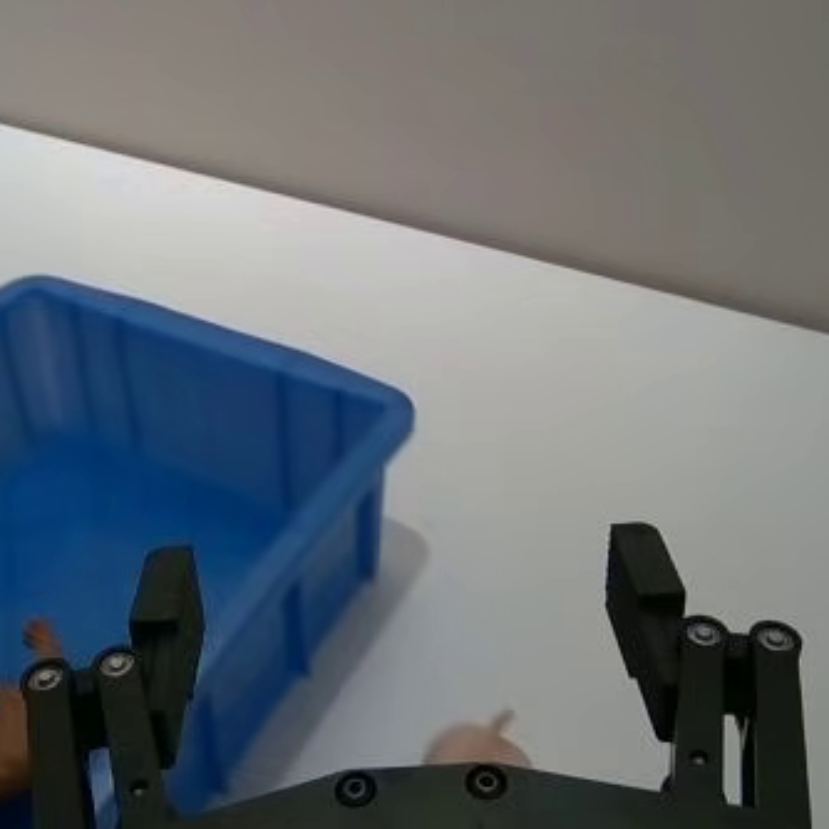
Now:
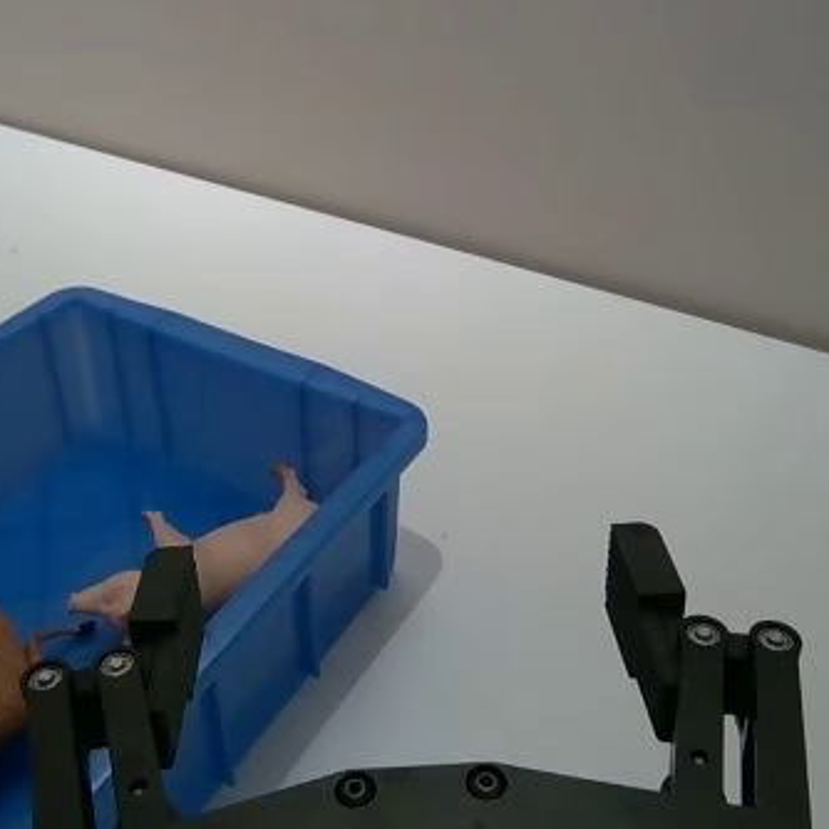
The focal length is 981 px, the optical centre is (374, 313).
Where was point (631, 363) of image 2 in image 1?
[608, 344]
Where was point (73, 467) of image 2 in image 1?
[36, 466]
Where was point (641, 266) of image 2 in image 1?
[613, 246]
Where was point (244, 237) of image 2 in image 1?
[204, 222]
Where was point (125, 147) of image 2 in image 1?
[75, 132]
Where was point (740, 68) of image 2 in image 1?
[714, 41]
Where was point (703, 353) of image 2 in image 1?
[679, 332]
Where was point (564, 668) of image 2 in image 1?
[560, 659]
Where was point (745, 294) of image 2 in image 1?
[719, 271]
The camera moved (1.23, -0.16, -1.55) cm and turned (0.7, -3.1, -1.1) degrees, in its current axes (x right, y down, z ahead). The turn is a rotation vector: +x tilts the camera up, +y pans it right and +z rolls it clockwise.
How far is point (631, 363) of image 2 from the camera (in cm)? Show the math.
Same point in image 1: (608, 344)
Lens distortion: small
Without the rotation = (608, 344) rotated by (-0.7, 3.1, 1.1) degrees = (664, 362)
Parallax in x = 664 - 631 = 33 px
Pixels from centre = 664 - 374 = 290 px
Depth = (focal length * move right - pixels from centre * move ahead) / parallax = (981 * 1.23 - 290 * (-1.55)) / 33 = (1206.63 - (-449.5)) / 33 = 1656.13 / 33 = 50.2 cm
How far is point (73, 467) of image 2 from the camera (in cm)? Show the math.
Same point in image 1: (36, 466)
Lens distortion: small
Without the rotation = (36, 466) rotated by (-0.7, 3.1, 1.1) degrees = (91, 470)
Parallax in x = 91 - 73 = 18 px
Pixels from centre = 91 - 374 = -283 px
Depth = (focal length * move right - pixels from centre * move ahead) / parallax = (981 * 1.23 - (-283) * (-1.55)) / 18 = (1206.63 - 438.65) / 18 = 767.98 / 18 = 42.7 cm
